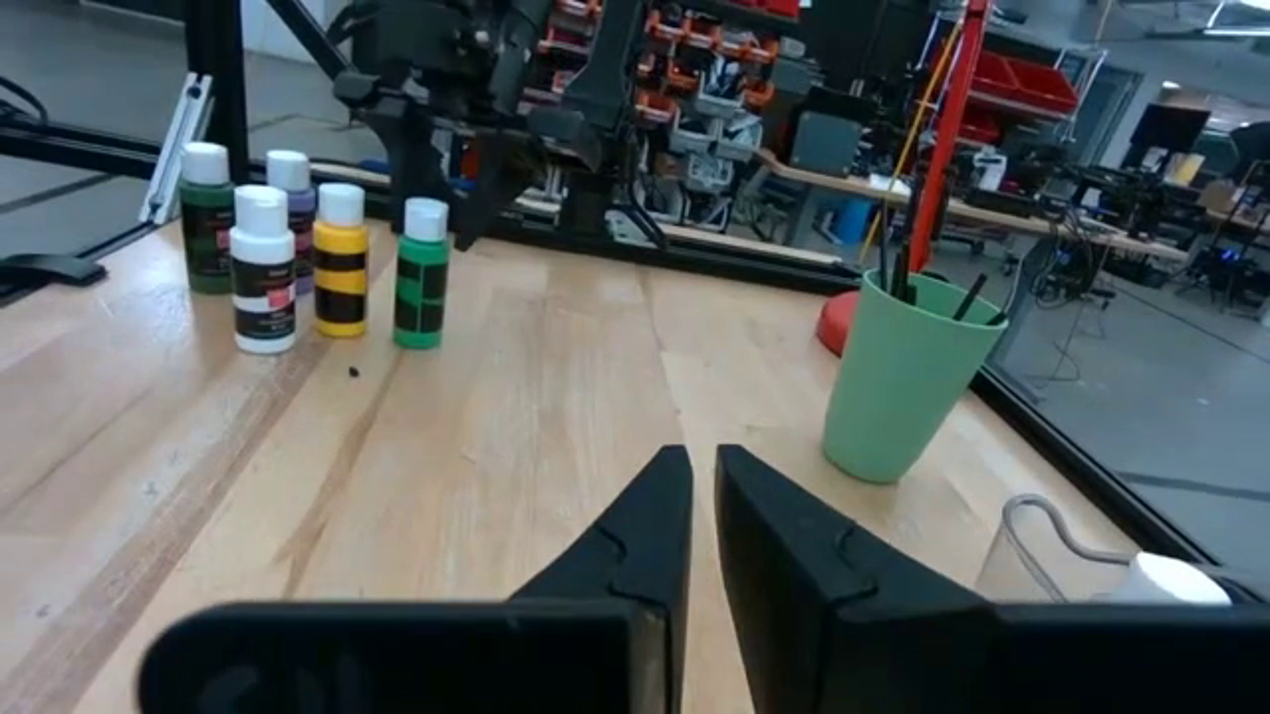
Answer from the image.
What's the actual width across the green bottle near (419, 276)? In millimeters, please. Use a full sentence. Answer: A gripper closing on the green bottle near (419, 276) needs an opening of about 32 mm.
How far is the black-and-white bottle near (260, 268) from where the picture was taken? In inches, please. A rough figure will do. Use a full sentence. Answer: The distance from the camera to the black-and-white bottle near (260, 268) is 15 in.
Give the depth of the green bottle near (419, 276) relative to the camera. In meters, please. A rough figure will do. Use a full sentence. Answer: The green bottle near (419, 276) sits 0.43 m from the camera.
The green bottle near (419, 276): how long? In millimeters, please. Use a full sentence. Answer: A ruler laid along the green bottle near (419, 276) would read about 104 mm.
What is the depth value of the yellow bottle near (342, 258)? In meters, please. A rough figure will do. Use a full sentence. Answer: The yellow bottle near (342, 258) lies at roughly 0.41 m from the camera.
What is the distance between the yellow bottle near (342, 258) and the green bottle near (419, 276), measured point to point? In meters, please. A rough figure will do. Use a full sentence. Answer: The 3D distance between the yellow bottle near (342, 258) and the green bottle near (419, 276) comes to 0.05 m.
